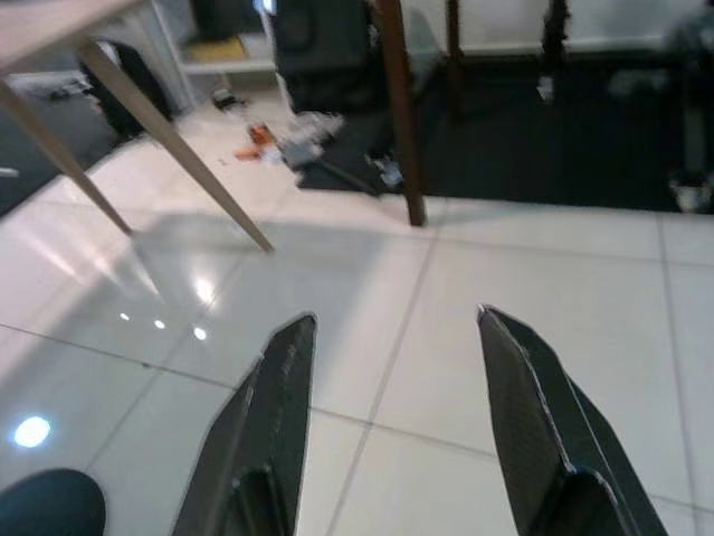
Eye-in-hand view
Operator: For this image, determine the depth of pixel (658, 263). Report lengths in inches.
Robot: 39.3 in
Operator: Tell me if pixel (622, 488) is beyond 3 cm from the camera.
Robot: yes
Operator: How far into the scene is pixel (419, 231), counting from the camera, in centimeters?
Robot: 125.0 cm
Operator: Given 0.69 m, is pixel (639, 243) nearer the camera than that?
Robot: no
